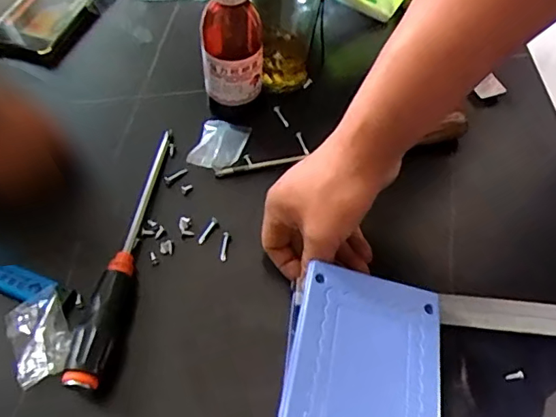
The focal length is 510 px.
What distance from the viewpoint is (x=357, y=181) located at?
1.138 ft

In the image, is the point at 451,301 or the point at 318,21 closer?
the point at 451,301

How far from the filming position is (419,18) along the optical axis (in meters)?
0.312

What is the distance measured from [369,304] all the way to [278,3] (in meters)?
0.303

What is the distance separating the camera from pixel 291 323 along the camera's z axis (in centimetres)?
38.7

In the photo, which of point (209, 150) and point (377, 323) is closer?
point (377, 323)

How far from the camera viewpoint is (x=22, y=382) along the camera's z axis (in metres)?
0.361

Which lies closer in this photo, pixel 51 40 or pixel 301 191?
pixel 301 191

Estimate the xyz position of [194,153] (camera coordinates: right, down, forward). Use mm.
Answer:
(-78, -51, 475)

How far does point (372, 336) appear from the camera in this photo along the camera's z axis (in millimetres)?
346

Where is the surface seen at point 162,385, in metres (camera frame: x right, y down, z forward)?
(-0.084, 0.130, 0.372)

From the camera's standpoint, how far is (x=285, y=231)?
0.400 meters

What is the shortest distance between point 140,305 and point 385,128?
0.767 feet

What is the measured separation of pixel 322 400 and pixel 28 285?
24.7 cm

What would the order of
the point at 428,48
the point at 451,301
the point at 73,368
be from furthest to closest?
the point at 451,301 > the point at 73,368 > the point at 428,48

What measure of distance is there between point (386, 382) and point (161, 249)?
21.1 centimetres

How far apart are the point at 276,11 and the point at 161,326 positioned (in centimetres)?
31.6

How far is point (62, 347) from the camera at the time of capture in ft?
1.246

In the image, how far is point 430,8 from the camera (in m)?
0.307

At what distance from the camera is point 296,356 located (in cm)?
32.9

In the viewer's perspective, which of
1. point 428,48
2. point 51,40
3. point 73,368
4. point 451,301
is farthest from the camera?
point 51,40

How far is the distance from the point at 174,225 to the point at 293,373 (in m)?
0.179

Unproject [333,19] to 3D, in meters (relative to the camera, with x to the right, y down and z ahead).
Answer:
(0.065, -0.222, 0.597)
